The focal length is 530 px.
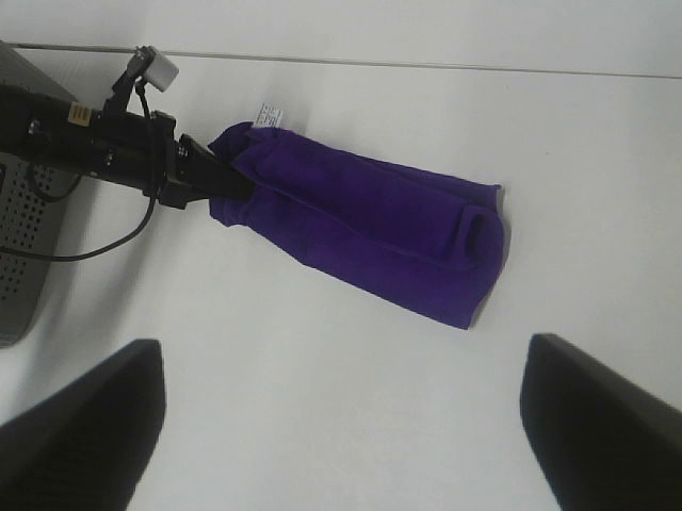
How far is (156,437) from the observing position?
0.377 ft

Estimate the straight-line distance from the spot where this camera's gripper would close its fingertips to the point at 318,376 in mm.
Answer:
394

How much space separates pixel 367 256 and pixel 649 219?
24.7cm

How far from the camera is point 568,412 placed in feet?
0.328

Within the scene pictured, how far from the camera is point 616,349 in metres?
0.439

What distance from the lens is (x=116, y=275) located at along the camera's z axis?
1.994 ft

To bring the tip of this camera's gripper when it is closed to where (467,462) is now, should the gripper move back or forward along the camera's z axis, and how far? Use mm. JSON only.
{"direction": "forward", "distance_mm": 322}

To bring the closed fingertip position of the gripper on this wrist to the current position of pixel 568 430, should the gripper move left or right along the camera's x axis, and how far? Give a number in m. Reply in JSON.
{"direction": "right", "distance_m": 0.042}

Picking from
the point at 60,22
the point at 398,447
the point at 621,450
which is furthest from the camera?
the point at 60,22

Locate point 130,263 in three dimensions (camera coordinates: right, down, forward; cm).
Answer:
(-23.8, 3.0, 60.6)

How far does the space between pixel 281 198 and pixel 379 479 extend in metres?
0.276

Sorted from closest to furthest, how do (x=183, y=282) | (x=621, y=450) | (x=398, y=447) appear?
(x=621, y=450) < (x=398, y=447) < (x=183, y=282)

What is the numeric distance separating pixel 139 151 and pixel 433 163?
27.8cm

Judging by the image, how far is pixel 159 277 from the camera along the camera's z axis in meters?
0.589

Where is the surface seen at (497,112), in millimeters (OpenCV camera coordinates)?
(157, -126, 538)

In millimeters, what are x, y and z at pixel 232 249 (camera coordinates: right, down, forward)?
(-116, 13, 570)

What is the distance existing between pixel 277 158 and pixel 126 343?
0.259 m

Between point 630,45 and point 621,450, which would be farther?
point 630,45

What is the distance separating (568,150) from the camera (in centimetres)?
50.5

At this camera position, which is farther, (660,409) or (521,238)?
(521,238)

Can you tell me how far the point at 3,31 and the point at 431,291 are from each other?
0.755m

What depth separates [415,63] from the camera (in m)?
0.583

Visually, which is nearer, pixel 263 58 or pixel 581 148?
pixel 581 148

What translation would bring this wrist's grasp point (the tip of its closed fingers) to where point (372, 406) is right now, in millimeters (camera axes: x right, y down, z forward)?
(28, 120, 358)

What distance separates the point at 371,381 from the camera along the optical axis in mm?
485

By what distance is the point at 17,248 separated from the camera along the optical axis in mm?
600

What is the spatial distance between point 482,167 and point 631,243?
14.6 centimetres
